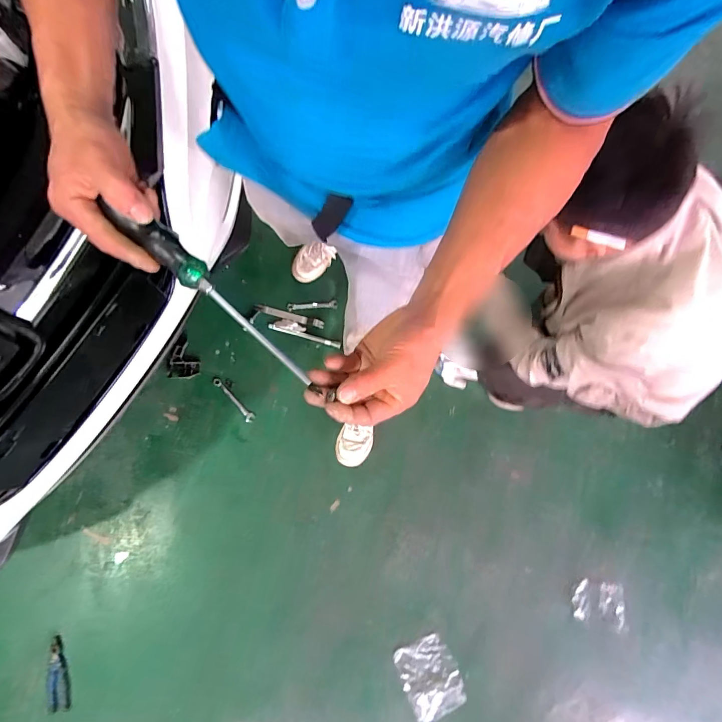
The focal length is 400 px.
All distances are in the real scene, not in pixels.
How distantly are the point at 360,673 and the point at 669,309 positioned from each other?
48.34 inches

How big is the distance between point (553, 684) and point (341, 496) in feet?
2.74

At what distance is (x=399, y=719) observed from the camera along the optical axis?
1.14m

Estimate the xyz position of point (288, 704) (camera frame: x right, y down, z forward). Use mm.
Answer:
(-217, 1014, 1124)

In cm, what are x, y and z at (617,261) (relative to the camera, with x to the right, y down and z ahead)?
(43.6, -16.8, 71.4)

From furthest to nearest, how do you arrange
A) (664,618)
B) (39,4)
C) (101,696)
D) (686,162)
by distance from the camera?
(664,618)
(101,696)
(686,162)
(39,4)

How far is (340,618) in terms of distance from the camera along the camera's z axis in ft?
3.90

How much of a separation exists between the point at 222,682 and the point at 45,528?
27.50 inches

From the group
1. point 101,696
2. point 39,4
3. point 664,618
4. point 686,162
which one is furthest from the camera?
point 664,618

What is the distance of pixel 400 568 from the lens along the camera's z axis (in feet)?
4.01

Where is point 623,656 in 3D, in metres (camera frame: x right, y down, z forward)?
(0.786, 0.895, 1.208)

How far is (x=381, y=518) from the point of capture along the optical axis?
1.25m

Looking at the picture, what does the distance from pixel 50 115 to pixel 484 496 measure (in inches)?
52.17

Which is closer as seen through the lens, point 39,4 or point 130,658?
point 39,4

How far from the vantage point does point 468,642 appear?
117.8 cm

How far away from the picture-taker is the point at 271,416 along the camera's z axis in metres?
1.28

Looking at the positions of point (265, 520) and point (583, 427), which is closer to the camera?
point (265, 520)

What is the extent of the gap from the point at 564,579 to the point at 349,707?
0.76m

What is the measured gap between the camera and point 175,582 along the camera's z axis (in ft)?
3.80

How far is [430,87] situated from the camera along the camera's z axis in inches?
11.70

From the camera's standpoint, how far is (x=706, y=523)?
1324mm

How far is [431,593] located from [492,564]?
209 millimetres

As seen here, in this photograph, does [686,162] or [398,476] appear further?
[398,476]
